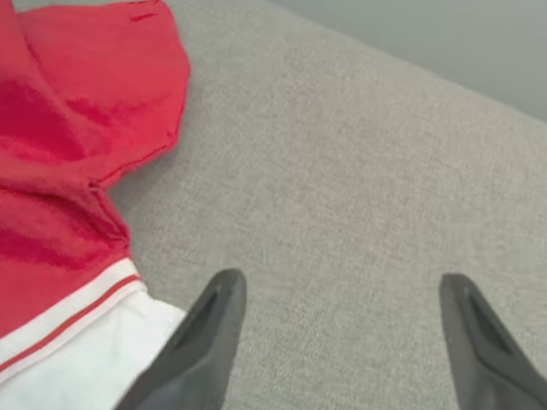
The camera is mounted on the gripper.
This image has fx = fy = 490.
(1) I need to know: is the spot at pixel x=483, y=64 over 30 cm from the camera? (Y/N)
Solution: Y
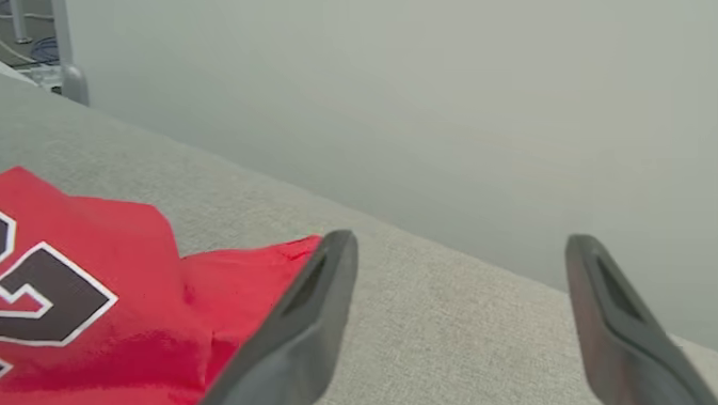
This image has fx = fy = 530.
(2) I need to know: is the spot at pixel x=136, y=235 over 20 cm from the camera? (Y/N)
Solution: Y
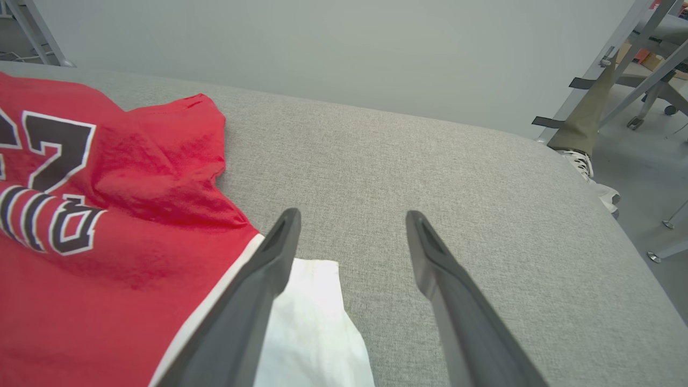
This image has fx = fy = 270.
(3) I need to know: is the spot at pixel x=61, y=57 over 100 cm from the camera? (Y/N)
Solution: N
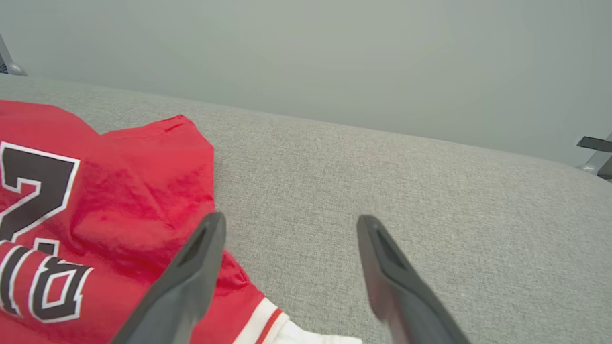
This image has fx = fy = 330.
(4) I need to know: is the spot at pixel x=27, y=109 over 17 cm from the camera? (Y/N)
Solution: Y
